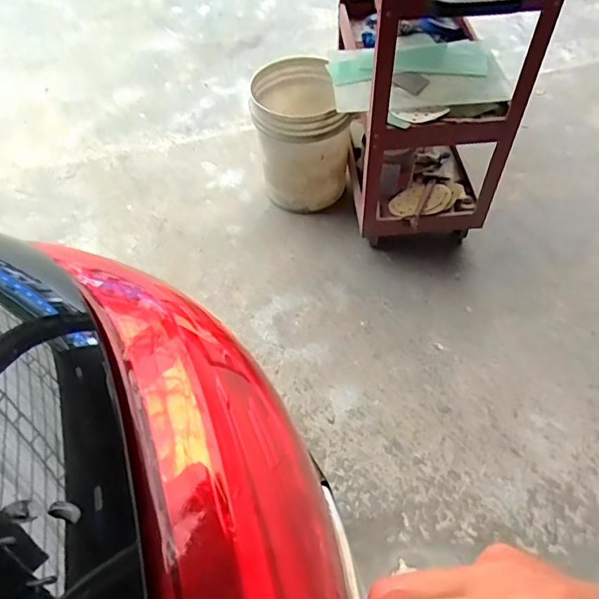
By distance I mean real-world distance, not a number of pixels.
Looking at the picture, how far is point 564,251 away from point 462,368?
49.4 centimetres

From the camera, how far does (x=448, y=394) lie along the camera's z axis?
1.226 meters

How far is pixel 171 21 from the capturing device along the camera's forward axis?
208.0 centimetres

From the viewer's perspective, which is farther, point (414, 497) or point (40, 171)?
point (40, 171)

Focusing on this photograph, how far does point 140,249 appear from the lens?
152.9 cm

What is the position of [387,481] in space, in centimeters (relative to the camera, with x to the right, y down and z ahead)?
(19.0, 39.2, 111.8)

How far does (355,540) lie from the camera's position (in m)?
1.042

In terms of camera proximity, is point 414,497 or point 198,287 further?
point 198,287

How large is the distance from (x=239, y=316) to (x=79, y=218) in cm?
64.6

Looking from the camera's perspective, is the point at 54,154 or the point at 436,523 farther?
the point at 54,154

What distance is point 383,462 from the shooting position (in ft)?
3.743

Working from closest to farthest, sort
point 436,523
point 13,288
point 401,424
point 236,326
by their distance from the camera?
point 13,288 < point 436,523 < point 401,424 < point 236,326

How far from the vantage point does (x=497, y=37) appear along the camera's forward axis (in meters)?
1.731

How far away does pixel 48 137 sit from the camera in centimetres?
180.4

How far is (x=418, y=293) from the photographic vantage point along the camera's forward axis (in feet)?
4.590

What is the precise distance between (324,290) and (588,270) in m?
0.718

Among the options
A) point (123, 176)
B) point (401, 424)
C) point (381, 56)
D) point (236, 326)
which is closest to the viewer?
point (381, 56)

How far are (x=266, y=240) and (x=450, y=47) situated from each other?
0.684 m

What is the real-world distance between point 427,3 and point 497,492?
95.6cm

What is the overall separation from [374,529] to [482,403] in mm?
387

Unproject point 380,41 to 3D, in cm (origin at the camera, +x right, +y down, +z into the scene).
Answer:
(14.9, -47.3, 95.2)

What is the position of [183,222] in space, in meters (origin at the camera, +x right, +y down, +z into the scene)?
(-0.344, -0.229, 1.542)

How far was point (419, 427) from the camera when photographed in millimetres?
1185
